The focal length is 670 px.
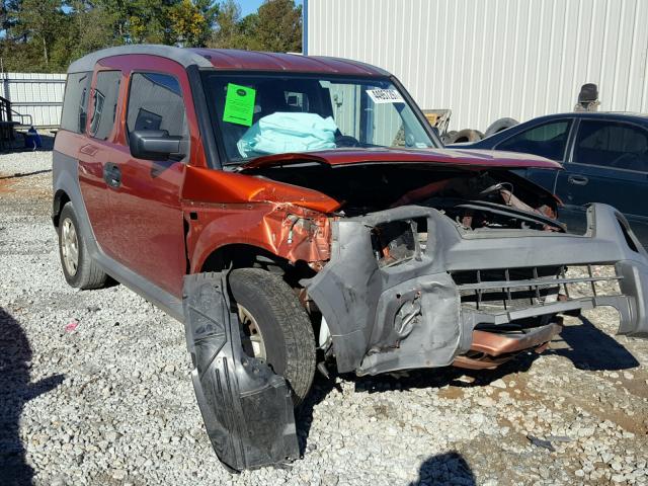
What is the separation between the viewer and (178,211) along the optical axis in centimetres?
391

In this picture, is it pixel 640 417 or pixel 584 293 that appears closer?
pixel 640 417

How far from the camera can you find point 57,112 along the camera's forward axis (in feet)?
99.0

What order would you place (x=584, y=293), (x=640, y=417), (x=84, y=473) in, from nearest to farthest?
(x=84, y=473) → (x=640, y=417) → (x=584, y=293)

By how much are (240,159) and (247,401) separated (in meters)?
1.45

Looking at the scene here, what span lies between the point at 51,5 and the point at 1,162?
40.0 m

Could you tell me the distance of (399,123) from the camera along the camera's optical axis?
4.81m

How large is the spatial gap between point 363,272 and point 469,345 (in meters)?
0.63

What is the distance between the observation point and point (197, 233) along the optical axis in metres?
3.74

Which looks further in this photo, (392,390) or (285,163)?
(392,390)

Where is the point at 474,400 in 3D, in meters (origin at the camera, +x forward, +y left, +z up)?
(3.96, -0.89, -0.94)

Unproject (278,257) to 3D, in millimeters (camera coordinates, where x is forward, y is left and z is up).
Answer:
(3623, 245, -80)

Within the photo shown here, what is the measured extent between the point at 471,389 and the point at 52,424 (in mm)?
2431

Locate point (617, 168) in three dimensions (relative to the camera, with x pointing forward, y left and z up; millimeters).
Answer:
(6520, -2866, 728)

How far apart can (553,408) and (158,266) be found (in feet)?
8.50

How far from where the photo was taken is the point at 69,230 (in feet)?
19.3

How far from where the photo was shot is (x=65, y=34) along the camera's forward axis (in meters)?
52.4

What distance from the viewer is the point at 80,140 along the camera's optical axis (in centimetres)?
539

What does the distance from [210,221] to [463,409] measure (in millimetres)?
1797

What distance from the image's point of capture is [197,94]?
3938mm

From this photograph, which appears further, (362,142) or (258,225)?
(362,142)

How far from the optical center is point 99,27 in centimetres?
4944

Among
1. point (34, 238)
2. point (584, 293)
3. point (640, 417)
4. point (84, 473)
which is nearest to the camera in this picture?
point (84, 473)
